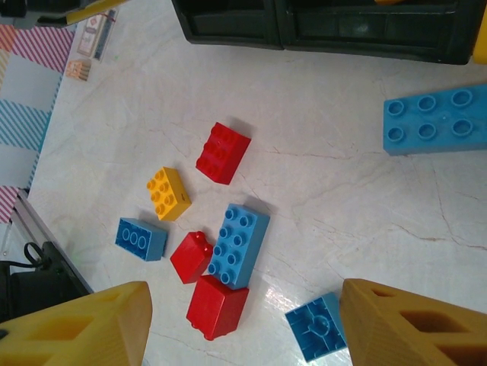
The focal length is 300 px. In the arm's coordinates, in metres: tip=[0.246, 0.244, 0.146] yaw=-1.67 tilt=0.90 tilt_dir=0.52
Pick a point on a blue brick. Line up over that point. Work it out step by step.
Blue brick: at (315, 323)
Where the gripper would land: (363, 272)
Offset right in the image ≈ -0.032 m
Offset up in the image ≈ -0.033 m
Image right, in the arm's axes = (cos(yaw), sin(yaw)) = (cos(-1.67), sin(-1.67)) = (-0.099, -0.995)
Image up, in the arm's axes = (-sin(yaw), cos(yaw)) = (0.995, -0.099)
Move = offset right × image right + offset up × image up = -0.032 × (-0.099, -0.995) + (-0.033) × (0.995, -0.099) = (-0.030, 0.035) m
Goal = tip + move = (0.246, 0.244) + (-0.030, 0.035) = (0.216, 0.279) m
Distance to move = √((-0.030)² + 0.035²) = 0.046 m
Lined up before moving (within 0.02 m)? 0.046 ≥ 0.02, so no
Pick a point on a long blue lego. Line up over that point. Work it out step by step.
Long blue lego: at (242, 232)
Where the gripper would land: (363, 272)
Offset right in the image ≈ -0.086 m
Offset up in the image ≈ 0.031 m
Image right, in the arm's axes = (cos(yaw), sin(yaw)) = (cos(-1.67), sin(-1.67)) = (-0.099, -0.995)
Image up, in the arm's axes = (-sin(yaw), cos(yaw)) = (0.995, -0.099)
Move = offset right × image right + offset up × image up = -0.086 × (-0.099, -0.995) + 0.031 × (0.995, -0.099) = (0.039, 0.083) m
Goal = tip + move = (0.246, 0.244) + (0.039, 0.083) = (0.285, 0.327) m
Distance to move = √(0.039² + 0.083²) = 0.092 m
Lined up before moving (within 0.02 m)? 0.092 ≥ 0.02, so no
